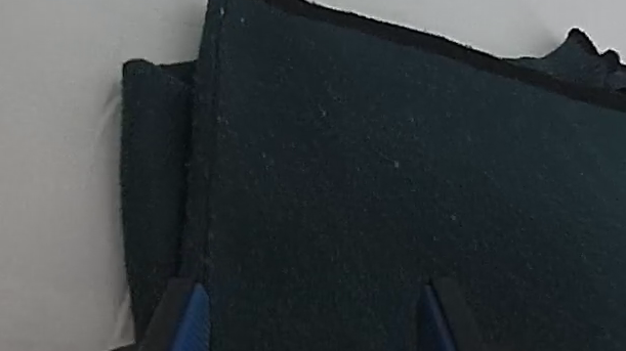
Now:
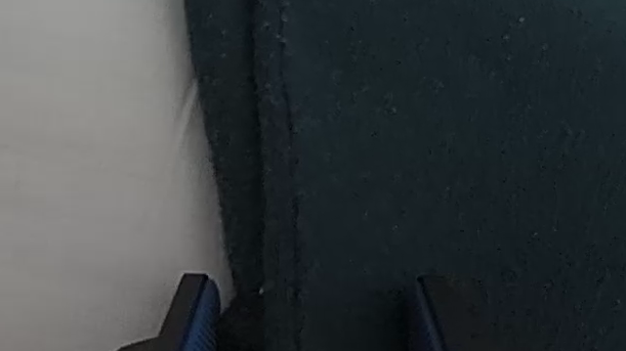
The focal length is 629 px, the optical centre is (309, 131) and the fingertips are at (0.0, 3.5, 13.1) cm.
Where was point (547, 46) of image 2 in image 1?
[476, 238]
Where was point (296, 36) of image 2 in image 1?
[221, 247]
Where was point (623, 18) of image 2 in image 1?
[560, 194]
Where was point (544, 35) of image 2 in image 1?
[474, 225]
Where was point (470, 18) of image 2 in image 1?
[400, 215]
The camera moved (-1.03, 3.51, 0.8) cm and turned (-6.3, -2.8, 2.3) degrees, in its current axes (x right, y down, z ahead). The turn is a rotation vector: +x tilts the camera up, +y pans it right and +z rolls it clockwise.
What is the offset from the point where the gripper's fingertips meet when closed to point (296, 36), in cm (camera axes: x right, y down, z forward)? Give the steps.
Same point in image 1: (221, 247)
Lens distortion: small
Corrected for the turn = (221, 247) rotated by (6.3, 2.8, -2.3) degrees = (256, 179)
Disparity in y = 179 - 36 = 143 px
Pixels from centre = 179 - 131 = 48 px
Depth = (focal length × move down - pixels from centre × move ahead) / disparity = (629 × 3.51 - 48 × 0.8) / 143 = (2207.79 - 38.4) / 143 = 2169.39 / 143 = 15.2 cm
Right of the camera = (x - centre x) × depth / focal length = (296 - 309) × 15.2 / 629 = -0.3 cm
Down from the camera = (y - centre y) × depth / focal length = (36 - 131) × 15.2 / 629 = -2.3 cm
From the fingertips = (right, down, depth) - fingertips = (-0.3, -2.3, 15.2) - (0.0, 3.5, 13.1) = (-0.3, -5.8, 2.1) cm
Is that point where the fingertips would close? no
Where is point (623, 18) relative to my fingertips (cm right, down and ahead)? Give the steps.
Same point in image 1: (560, 194)
Lens distortion: too large to triangulate
Depth by eye ≈ 19.7 cm
Right of the camera ≈ 10.9 cm
Down from the camera ≈ -3.9 cm
From the fingertips = (right, down, depth) - fingertips = (10.9, -3.9, 19.7) - (0.0, 3.5, 13.1) = (10.9, -7.4, 6.6) cm
Is that point where the fingertips would close? no
